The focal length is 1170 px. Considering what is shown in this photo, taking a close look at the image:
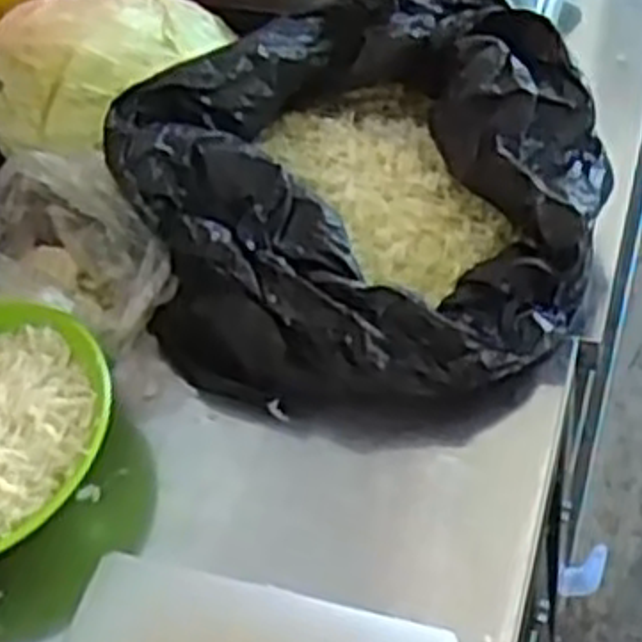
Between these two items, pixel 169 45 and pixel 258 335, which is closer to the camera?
pixel 258 335

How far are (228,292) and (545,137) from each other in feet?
0.717

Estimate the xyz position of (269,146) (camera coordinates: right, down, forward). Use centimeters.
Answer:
(-3.5, -11.8, 78.9)

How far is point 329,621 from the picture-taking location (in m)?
0.659

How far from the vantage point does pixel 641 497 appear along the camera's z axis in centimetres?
147.7

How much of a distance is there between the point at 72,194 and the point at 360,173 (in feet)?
0.593

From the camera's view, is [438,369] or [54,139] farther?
[54,139]

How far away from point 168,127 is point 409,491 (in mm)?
265

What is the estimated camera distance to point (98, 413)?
2.287 ft

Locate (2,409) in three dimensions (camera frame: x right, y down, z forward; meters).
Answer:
(-0.180, 0.049, 0.704)

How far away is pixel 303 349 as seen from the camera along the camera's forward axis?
701 millimetres

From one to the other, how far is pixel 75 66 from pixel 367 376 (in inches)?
11.22

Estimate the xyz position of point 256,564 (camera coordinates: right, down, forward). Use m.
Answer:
(-0.034, 0.134, 0.684)

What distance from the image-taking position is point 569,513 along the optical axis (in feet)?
3.370

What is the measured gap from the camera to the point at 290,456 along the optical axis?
0.726m

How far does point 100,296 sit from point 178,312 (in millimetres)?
68

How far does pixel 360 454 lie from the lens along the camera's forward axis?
2.377 feet

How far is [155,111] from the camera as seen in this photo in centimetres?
75.3

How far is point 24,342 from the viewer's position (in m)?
0.728

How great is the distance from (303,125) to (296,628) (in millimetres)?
328

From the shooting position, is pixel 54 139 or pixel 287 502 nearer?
pixel 287 502
